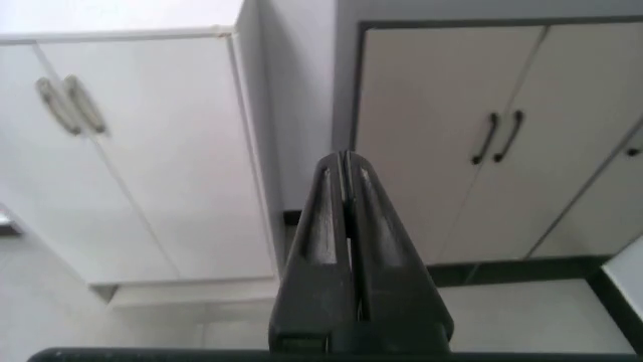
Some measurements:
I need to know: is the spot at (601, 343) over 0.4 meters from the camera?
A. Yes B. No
A. Yes
